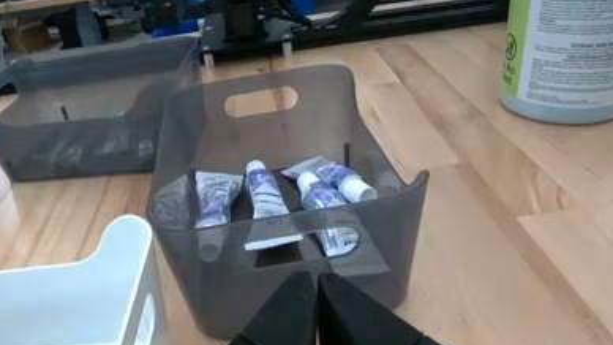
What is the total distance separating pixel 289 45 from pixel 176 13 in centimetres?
174.8

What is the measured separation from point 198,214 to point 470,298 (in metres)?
0.189

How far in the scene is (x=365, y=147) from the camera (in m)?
0.365

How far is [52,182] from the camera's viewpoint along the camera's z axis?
0.451m

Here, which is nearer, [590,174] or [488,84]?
[590,174]

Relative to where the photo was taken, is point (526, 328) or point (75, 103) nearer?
point (526, 328)

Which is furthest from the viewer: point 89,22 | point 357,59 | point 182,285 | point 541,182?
point 89,22

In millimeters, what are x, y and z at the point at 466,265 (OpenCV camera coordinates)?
(97, 57, 316)

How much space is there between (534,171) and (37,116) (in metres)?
0.471

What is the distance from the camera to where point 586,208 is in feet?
1.168

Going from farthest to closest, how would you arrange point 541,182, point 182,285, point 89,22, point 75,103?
point 89,22, point 75,103, point 541,182, point 182,285

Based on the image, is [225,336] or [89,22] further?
[89,22]

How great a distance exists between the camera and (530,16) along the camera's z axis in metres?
0.438

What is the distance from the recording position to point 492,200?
37.3 centimetres

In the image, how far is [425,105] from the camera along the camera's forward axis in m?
0.523

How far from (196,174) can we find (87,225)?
93mm

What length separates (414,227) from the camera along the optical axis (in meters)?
0.261

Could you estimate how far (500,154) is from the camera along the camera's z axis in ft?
1.401

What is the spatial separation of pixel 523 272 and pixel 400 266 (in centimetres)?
8.9

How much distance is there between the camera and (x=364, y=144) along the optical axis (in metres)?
0.370

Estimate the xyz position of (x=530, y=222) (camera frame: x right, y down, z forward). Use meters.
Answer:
(0.147, 0.034, 0.347)

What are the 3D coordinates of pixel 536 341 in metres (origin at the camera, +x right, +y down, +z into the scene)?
(0.116, 0.086, 0.262)

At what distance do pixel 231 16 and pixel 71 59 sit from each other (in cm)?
21.4
